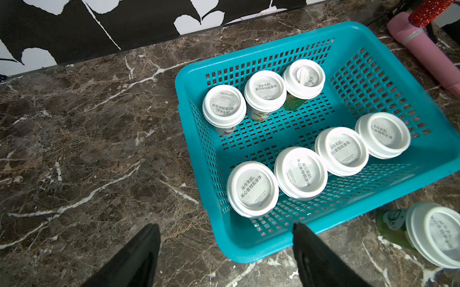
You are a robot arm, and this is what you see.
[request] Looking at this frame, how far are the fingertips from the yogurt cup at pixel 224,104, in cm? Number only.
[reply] 20.1
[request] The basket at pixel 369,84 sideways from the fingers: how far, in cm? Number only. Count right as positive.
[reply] +26.1
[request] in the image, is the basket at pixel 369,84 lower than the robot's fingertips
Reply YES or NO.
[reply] NO
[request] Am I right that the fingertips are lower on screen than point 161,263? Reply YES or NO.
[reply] NO
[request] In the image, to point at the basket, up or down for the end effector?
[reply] up
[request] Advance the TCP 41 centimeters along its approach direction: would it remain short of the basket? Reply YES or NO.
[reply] NO
